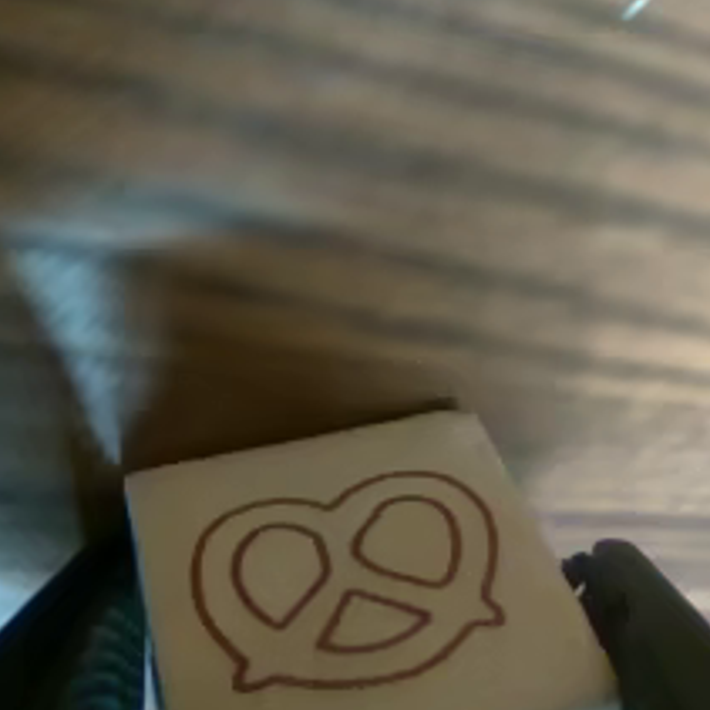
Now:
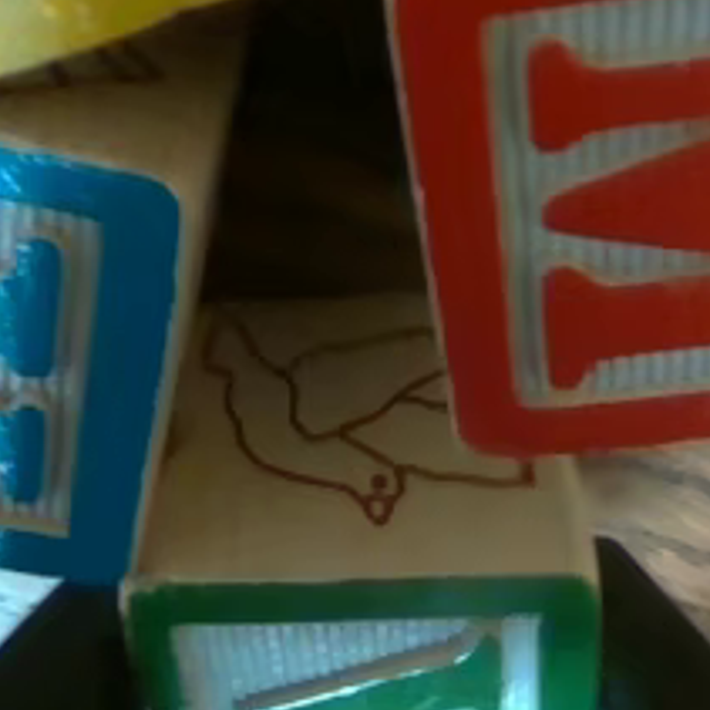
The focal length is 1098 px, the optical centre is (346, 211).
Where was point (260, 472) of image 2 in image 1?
moved
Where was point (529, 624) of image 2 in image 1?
moved
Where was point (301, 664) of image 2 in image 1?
out of view
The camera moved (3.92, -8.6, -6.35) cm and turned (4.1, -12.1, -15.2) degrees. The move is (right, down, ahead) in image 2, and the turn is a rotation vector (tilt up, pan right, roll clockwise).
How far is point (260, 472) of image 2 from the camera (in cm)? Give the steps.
In image 1: it moved, so can't triangulate
Estimated depth ~ 7.7 cm
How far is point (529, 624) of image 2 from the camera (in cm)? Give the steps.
In image 1: it moved, so can't triangulate
Estimated depth ~ 7.1 cm
